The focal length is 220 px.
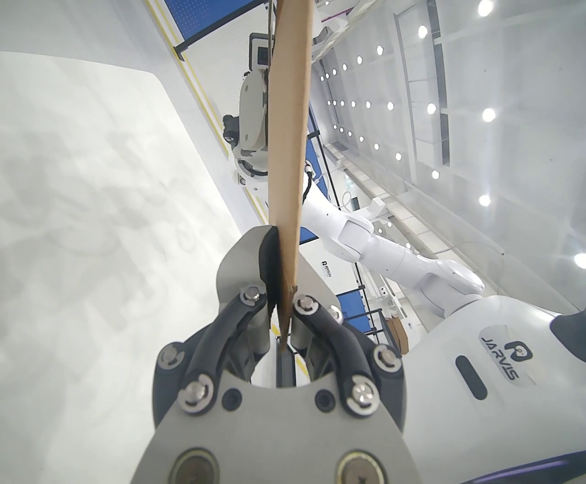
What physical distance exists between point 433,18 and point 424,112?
156.2cm

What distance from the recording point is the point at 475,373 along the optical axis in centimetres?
31.8

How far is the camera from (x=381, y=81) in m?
4.999

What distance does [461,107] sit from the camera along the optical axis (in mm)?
3590

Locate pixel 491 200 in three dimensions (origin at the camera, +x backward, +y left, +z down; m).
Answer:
(-3.760, -3.854, -0.831)

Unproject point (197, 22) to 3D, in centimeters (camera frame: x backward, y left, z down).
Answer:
(-213.5, 87.2, -234.9)

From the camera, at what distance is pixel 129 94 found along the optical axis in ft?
1.224

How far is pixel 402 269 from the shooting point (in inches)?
20.07

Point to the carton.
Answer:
(286,137)

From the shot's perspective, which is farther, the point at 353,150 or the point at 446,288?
the point at 353,150

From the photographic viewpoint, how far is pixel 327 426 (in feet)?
0.172

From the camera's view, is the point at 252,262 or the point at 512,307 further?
the point at 512,307

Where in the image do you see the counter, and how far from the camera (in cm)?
(91, 184), 25.8 cm

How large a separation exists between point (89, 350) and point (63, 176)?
0.613ft

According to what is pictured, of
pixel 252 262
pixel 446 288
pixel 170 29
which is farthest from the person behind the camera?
pixel 170 29

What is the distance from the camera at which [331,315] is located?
0.087 m

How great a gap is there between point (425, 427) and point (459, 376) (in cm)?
10.4

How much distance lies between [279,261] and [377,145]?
727.5 centimetres

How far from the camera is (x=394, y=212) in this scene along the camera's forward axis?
5885 mm
